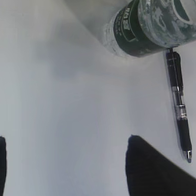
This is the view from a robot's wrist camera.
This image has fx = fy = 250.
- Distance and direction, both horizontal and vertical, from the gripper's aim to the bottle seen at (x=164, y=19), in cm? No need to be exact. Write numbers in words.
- right seven centimetres, then up five centimetres
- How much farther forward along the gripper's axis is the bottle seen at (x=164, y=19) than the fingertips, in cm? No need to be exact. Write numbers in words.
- nine centimetres
